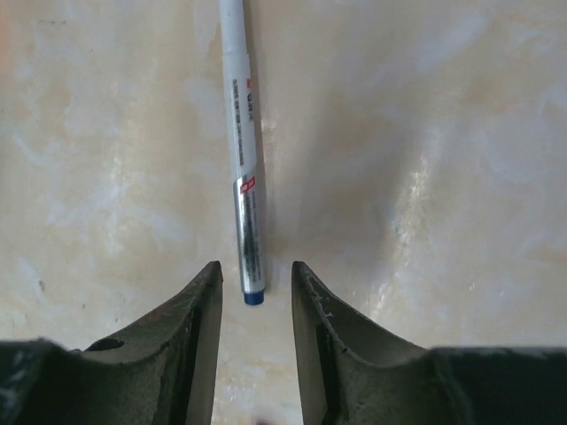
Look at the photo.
Could you tell me how far to the left or right the white pen at x=237, y=79 is from the fingers? Answer: 0.007 metres left.
What's the approach-axis offset to the white pen at x=237, y=79 from the fingertips? Answer: About 0.051 metres.
my fingertips and the blue cap at x=252, y=298: how far apart? Answer: About 0.023 metres.
